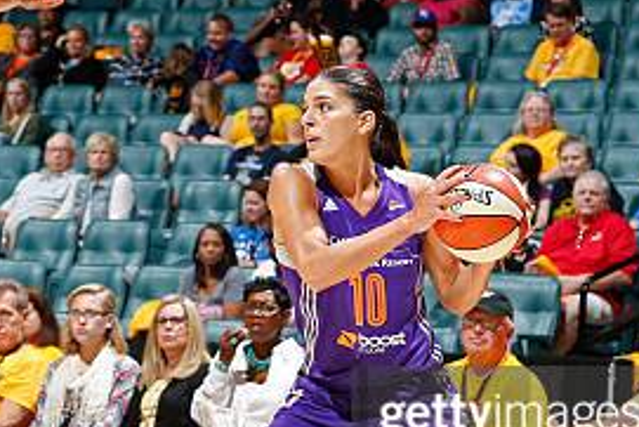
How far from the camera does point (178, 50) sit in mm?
13229

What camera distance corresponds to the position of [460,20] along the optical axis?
1325 cm

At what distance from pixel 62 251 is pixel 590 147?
3.06 m

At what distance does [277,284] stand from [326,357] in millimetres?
3103

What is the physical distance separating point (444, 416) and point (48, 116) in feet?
27.3

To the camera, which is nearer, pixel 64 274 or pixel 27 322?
pixel 27 322

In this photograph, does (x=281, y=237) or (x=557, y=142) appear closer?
(x=281, y=237)

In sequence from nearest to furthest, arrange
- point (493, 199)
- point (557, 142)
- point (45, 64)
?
point (493, 199) → point (557, 142) → point (45, 64)

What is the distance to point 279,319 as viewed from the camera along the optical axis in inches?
317

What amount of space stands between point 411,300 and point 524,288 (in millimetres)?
4441

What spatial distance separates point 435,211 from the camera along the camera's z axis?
179 inches

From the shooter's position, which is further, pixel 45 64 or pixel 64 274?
pixel 45 64

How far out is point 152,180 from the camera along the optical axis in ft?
38.8

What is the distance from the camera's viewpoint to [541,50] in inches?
476

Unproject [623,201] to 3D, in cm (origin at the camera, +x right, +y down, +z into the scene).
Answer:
(158, -6, 1030)

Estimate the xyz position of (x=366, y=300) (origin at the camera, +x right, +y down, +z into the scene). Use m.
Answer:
(0.12, 0.22, 5.03)

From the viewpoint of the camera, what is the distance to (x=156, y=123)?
12.7 m

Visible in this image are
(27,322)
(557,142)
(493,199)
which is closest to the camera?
(493,199)

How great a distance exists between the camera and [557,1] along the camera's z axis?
39.0ft

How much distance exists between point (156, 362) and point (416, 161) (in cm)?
318

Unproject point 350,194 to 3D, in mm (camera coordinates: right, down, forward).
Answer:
(80, -49, 5151)

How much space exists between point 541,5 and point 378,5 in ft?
3.62

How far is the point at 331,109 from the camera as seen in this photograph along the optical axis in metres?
5.08
